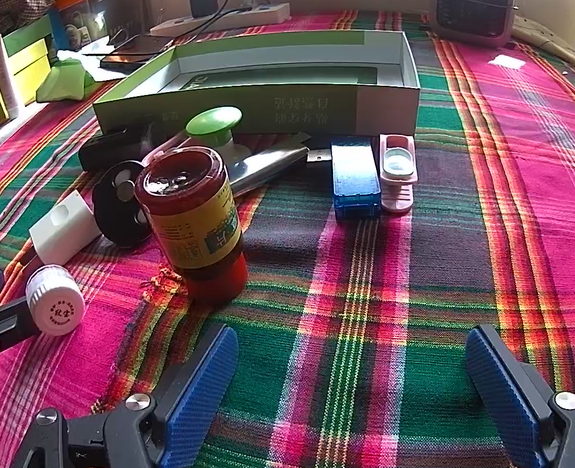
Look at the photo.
The surface at (x=167, y=296) sits 0.15 metres from the camera.
In camera coordinates, the surface at (x=232, y=272) has a depth of 0.13 metres.
Relative to the camera, the surface at (x=315, y=44) sits at a depth of 0.31 metres.
As the crow flies, the surface at (x=101, y=114) to the surface at (x=341, y=321) is 0.24 metres.
The surface at (x=341, y=321) appears at a camera distance of 0.13 metres.
Relative to the camera, the surface at (x=348, y=294) sits at a depth of 0.13 metres.
The distance between the lens and the surface at (x=101, y=114) is 0.24 metres.
